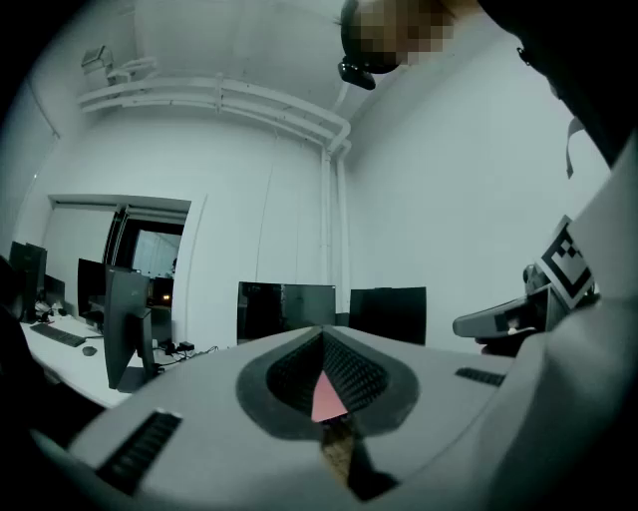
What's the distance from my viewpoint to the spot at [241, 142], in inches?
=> 46.4 in
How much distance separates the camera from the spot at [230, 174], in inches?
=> 42.4 in
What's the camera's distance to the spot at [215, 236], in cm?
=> 94.9 cm
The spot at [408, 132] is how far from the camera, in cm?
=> 105.1 cm
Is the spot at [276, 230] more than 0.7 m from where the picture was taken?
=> yes
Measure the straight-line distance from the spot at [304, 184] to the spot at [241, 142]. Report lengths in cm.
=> 77.8 cm
